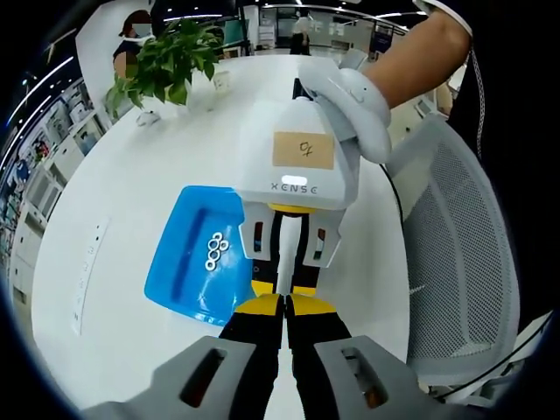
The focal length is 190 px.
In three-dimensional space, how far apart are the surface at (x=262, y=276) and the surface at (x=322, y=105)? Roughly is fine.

6 inches

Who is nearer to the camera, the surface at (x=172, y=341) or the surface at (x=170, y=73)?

the surface at (x=172, y=341)

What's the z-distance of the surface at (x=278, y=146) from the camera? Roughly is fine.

3 inches

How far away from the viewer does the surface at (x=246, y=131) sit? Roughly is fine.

3 inches

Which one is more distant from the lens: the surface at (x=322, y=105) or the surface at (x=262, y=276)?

the surface at (x=262, y=276)

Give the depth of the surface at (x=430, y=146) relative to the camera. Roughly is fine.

10 inches

